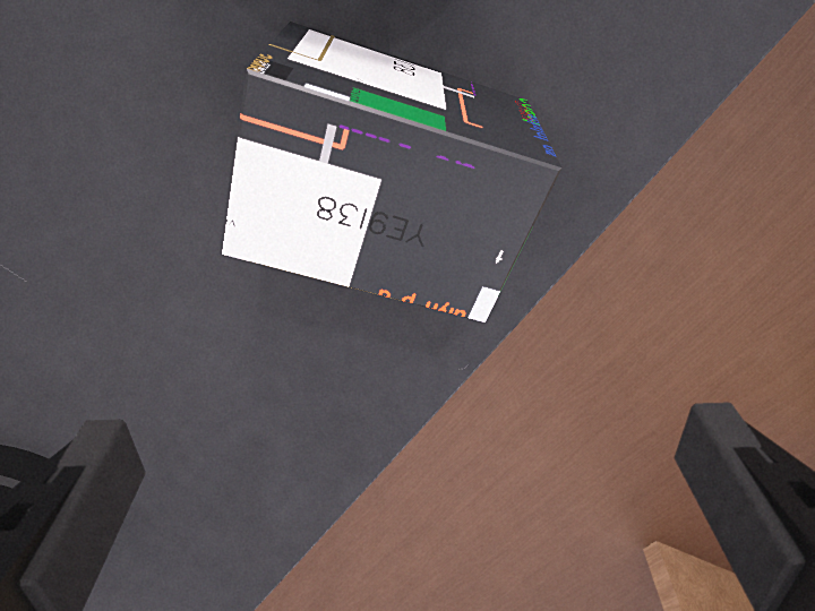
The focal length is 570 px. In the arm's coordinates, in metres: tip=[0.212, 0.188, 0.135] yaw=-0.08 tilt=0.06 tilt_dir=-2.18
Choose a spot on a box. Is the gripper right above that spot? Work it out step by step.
Box: pixel (384, 174)
Spot straight below the gripper: (412, 225)
Offset right in the image ≈ -0.007 m
Offset up in the image ≈ 0.014 m
Image right, in the arm's axes = (cos(yaw), sin(yaw)) = (cos(-0.08), sin(-0.08)) = (0.997, -0.080)
Image up, in the arm's axes = (-sin(yaw), cos(yaw)) = (0.080, 0.997)
Move = offset right × image right + offset up × image up = -0.007 × (0.997, -0.080) + 0.014 × (0.080, 0.997) = (-0.006, 0.015) m
Target = tip + move = (0.212, 0.188) + (-0.006, 0.015) = (0.206, 0.203) m
Length of the move = √((-0.006)² + 0.015²) = 0.016 m
Lined up (within 0.02 m)? 0.016 < 0.02, so yes
